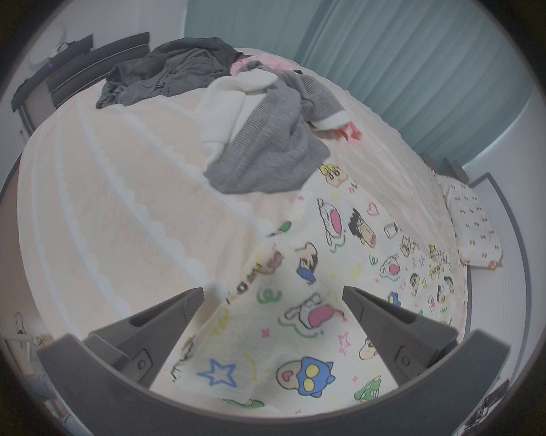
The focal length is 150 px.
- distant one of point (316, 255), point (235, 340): point (316, 255)
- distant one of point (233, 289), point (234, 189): point (234, 189)
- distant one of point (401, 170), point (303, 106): point (401, 170)
